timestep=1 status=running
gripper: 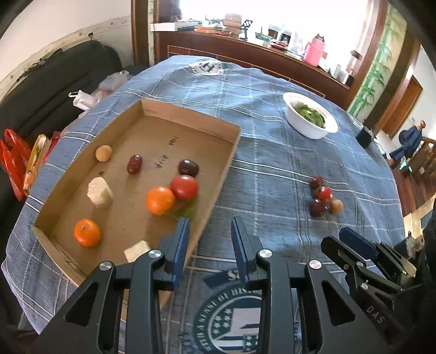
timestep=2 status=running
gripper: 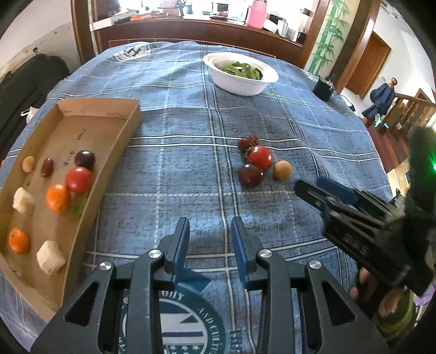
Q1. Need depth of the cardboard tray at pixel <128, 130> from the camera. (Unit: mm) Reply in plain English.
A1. Roughly 190 mm from the viewpoint.

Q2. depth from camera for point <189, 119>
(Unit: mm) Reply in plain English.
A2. It's about 240 mm away.

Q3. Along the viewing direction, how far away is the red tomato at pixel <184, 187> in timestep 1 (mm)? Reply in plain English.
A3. Roughly 199 mm from the viewpoint.

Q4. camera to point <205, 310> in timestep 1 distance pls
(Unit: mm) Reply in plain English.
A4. Its depth is about 145 mm.

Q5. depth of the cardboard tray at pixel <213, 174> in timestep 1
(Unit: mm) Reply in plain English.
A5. The camera is 245 mm from the cardboard tray at pixel <213, 174> in timestep 1.

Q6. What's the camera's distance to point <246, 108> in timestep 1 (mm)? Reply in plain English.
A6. Maybe 353 mm.

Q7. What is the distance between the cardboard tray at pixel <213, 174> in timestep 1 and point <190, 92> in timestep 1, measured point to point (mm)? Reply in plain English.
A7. Best guess: 250 mm.

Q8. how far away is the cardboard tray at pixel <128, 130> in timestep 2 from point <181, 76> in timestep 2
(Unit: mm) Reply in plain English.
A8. Around 200 mm.

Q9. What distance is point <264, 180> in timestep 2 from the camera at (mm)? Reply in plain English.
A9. It's roughly 204 mm from the lens.

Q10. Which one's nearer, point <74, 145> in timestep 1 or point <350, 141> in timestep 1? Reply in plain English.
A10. Looks like point <74, 145> in timestep 1.

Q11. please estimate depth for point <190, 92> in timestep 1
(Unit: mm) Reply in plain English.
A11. Maybe 376 mm.

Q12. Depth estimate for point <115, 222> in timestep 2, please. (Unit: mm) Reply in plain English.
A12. The depth is 156 mm.

